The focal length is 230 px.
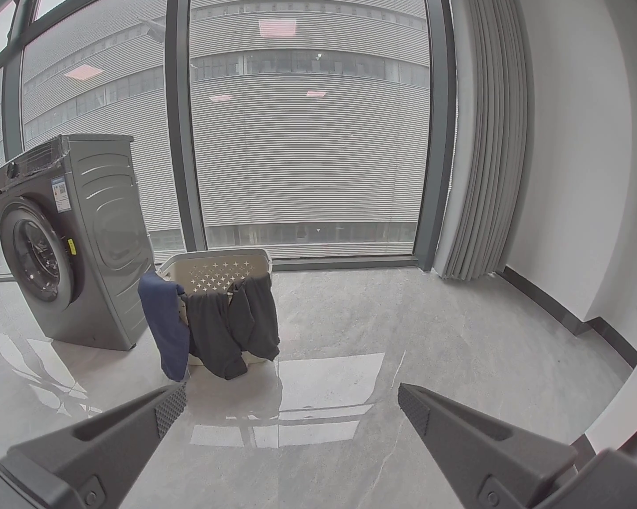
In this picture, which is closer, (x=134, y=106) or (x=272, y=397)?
(x=272, y=397)

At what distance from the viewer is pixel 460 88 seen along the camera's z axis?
104.9cm

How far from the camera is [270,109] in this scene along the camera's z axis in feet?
3.696

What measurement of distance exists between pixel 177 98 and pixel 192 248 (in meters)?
0.807

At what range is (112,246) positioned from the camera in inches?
25.08

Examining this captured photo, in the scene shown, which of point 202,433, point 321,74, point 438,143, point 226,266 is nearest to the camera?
point 202,433

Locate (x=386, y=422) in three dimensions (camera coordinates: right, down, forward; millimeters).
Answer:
(210, 476, 560)

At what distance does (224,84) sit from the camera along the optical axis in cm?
102.4

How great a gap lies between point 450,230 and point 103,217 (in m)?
1.673

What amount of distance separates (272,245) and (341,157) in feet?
2.211

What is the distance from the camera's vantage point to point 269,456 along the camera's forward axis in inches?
17.58

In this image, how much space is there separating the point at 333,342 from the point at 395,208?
980 mm

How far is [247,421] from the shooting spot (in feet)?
1.743

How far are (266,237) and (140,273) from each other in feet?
2.497

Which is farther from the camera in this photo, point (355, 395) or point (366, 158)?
point (366, 158)

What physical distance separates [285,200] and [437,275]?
1.086m

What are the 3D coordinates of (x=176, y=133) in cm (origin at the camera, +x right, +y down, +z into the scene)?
(-68.8, -62.2, 94.6)

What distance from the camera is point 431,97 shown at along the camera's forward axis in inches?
47.83

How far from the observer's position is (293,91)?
1.107 meters

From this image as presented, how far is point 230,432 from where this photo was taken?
49.3 centimetres

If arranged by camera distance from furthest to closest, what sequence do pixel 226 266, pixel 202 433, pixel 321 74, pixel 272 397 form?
pixel 321 74 → pixel 226 266 → pixel 272 397 → pixel 202 433

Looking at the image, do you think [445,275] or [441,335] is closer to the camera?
[441,335]

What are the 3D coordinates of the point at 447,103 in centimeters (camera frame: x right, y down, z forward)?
(74.4, -84.9, 110.0)
